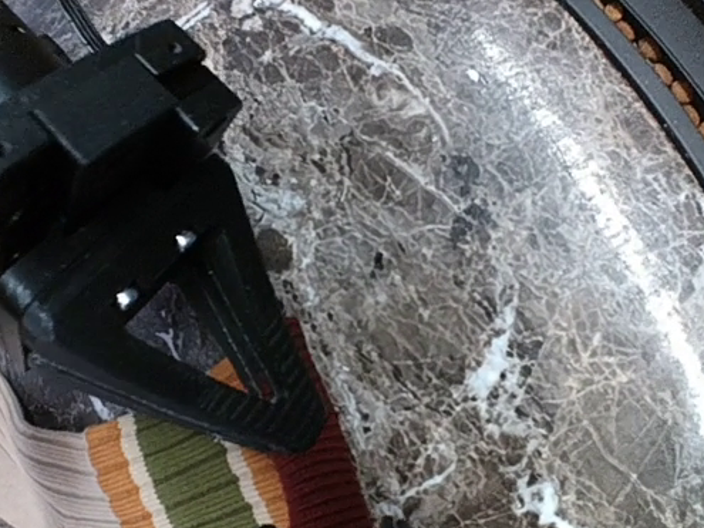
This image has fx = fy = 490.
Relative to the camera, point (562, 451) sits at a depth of 12.0 centimeters.
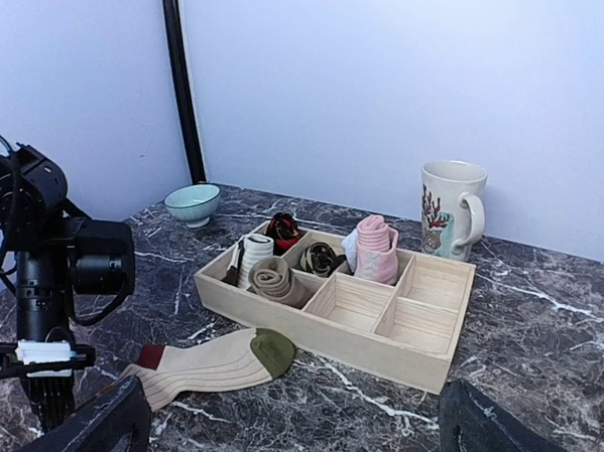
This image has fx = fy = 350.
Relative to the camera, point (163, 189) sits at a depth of 86.1 centimeters.
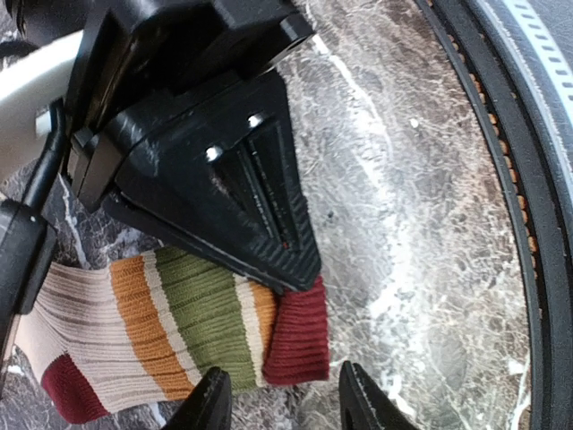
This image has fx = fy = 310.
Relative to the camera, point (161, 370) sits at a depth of 11.8 centimeters.
